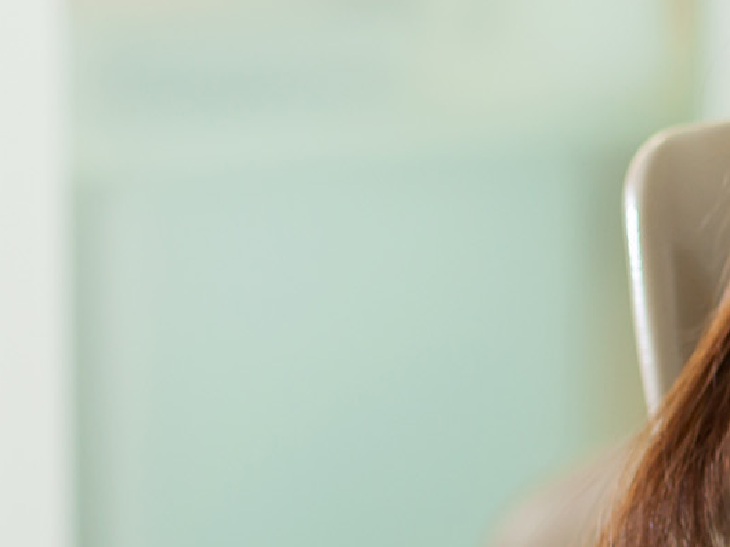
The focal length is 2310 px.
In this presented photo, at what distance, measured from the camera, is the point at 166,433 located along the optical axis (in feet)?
6.63

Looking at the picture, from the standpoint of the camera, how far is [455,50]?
2227 mm

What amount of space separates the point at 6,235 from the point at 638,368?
900 mm

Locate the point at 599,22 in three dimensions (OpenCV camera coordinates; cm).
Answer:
(24, -26, 239)

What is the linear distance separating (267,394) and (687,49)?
68cm

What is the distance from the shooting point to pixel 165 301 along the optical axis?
2007mm

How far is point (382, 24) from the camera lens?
2139mm

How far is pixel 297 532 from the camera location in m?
2.15

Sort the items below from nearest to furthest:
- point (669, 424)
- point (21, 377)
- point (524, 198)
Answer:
point (669, 424) → point (21, 377) → point (524, 198)

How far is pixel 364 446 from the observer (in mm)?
2197

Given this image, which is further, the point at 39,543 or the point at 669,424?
the point at 39,543

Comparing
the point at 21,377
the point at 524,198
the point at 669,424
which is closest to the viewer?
the point at 669,424

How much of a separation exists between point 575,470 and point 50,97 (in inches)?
21.0

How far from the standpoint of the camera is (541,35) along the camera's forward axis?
2323 mm

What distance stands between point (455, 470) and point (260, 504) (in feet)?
0.91

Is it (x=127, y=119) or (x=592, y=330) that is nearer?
(x=127, y=119)

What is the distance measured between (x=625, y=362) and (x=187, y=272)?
25.6 inches

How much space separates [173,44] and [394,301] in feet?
1.25

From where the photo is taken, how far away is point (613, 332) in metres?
2.47

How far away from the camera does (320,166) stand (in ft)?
6.93

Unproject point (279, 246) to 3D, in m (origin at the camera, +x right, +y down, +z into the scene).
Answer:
(-0.07, -0.02, 2.08)

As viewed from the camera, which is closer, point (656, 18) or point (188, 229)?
point (188, 229)

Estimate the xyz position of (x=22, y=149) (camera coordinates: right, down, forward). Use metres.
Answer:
(-0.27, -0.10, 1.88)
